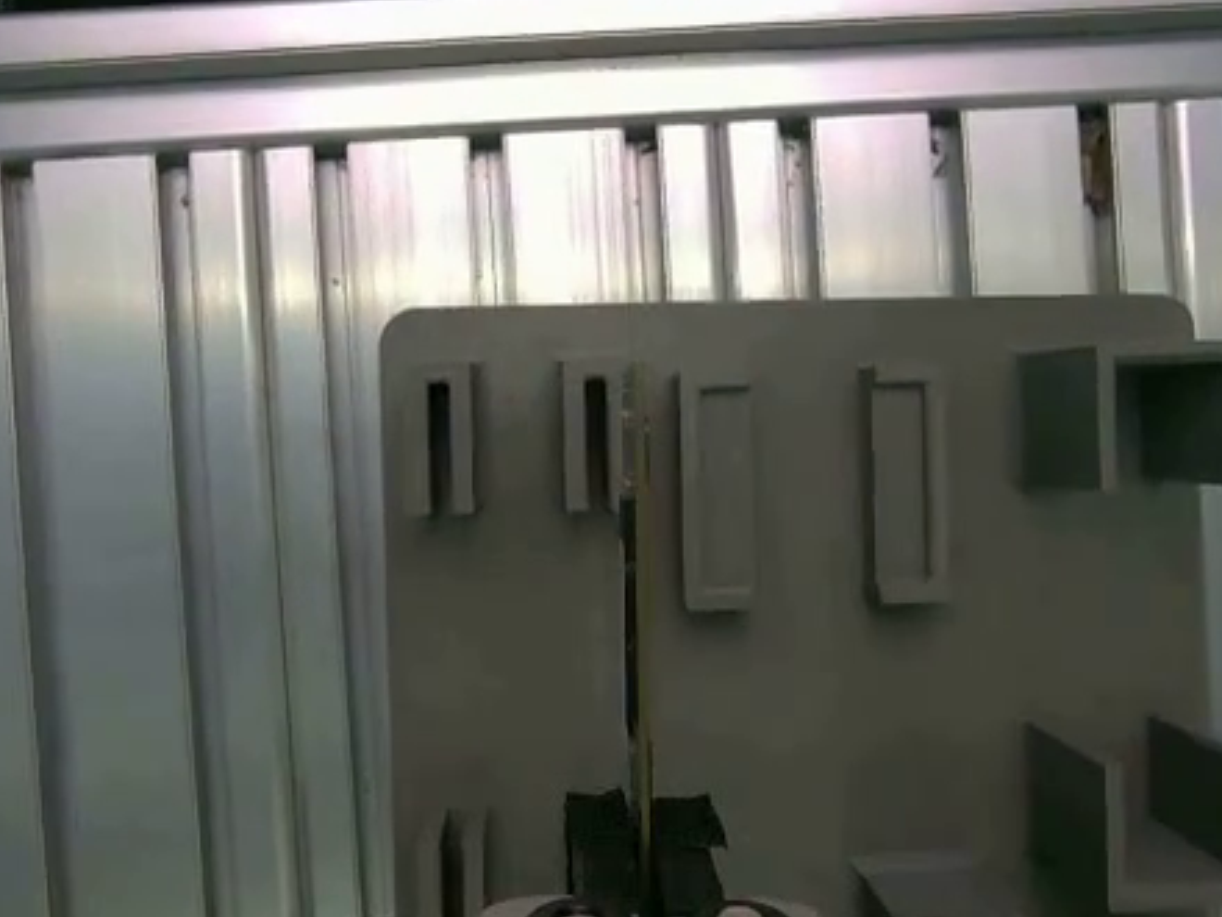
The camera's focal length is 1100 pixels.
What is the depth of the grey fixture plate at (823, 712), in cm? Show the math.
Real span ≈ 20.8 cm
Edge pixels: (391, 665), (1204, 649)
Span in the image = sqrt((1204 - 391)^2 + (665 - 649)^2) = 813 px
Distance = focal length * real span / span in the image = 1100 * 20.8 / 813 = 28.1 cm
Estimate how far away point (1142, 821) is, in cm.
27.0
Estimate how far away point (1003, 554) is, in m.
0.278
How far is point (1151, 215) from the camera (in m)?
0.287
